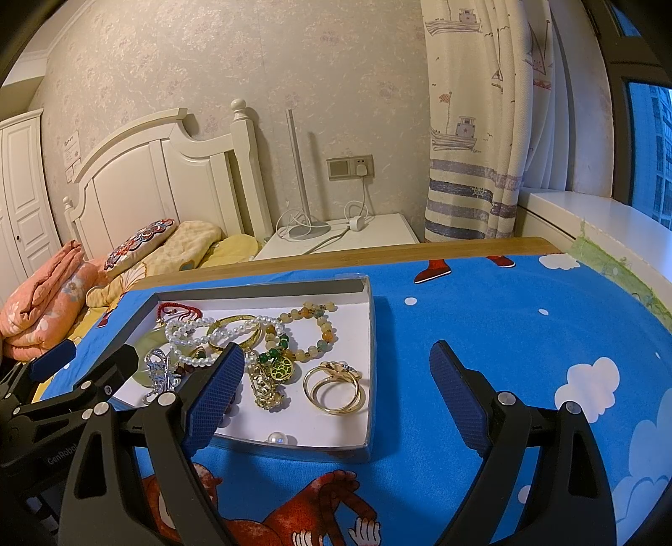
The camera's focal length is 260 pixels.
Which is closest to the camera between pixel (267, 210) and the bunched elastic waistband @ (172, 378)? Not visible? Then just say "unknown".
unknown
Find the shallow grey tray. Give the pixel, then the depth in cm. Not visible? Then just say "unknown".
(261, 289), 28.0 centimeters
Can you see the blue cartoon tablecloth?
Yes
